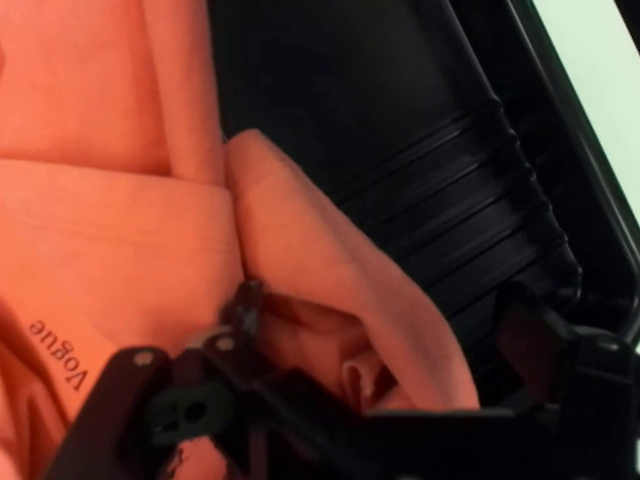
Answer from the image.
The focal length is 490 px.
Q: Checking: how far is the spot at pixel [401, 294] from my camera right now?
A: I'd say 17.1 cm.
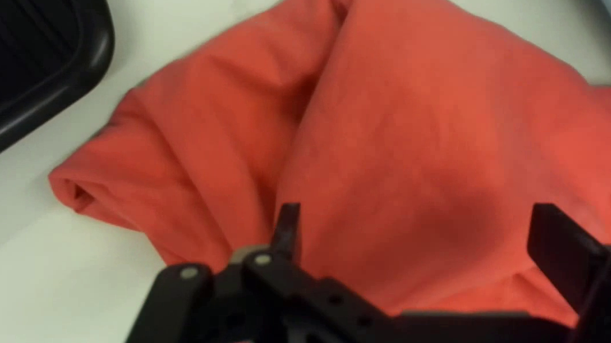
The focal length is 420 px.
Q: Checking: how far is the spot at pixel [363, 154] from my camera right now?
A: I'd say 19.6 cm.
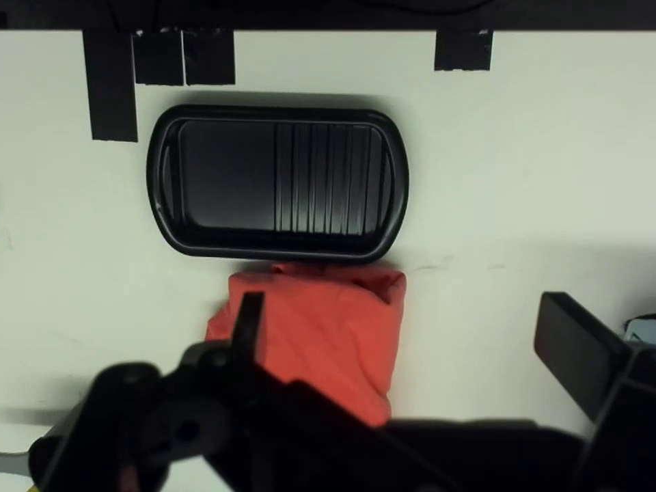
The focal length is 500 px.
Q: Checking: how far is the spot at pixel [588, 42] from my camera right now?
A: I'd say 45.4 cm.
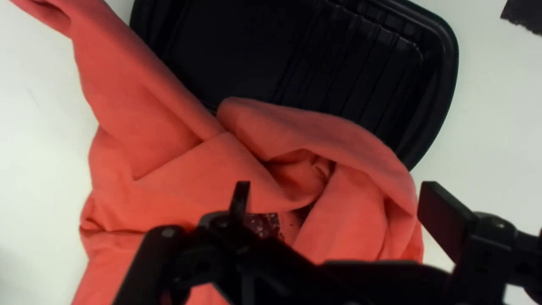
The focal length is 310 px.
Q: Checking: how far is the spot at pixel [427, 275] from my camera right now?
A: I'd say 9.1 cm.
